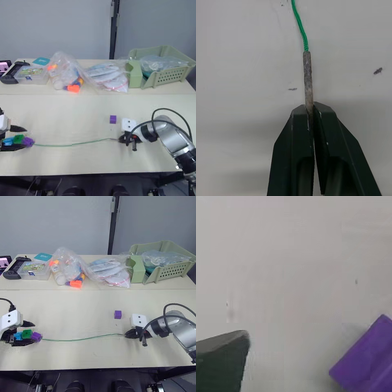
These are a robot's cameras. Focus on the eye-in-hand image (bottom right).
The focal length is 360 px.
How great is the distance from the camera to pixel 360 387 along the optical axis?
105 millimetres

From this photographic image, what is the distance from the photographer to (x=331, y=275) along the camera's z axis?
5.73 inches

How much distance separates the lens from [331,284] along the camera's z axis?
0.472 feet

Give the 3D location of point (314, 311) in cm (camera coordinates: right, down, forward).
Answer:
(0.8, 0.7, 14.1)

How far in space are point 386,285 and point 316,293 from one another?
0.03 metres

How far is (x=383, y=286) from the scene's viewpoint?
0.454 ft

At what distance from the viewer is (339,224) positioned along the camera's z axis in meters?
0.15

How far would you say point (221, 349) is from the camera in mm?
84

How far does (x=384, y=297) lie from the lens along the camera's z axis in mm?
136

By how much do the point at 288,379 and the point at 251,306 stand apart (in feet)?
0.12

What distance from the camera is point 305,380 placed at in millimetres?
128

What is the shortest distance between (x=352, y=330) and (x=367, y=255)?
3.3 centimetres

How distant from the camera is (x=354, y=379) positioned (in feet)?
0.35

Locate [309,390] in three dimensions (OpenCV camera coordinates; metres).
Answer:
(0.006, 0.035, 0.126)

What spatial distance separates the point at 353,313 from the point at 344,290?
1.0 centimetres

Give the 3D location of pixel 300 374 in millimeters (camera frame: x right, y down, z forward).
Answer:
(3, 29, 130)

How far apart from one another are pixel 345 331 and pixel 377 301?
17 mm

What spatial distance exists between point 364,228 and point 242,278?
0.06 metres
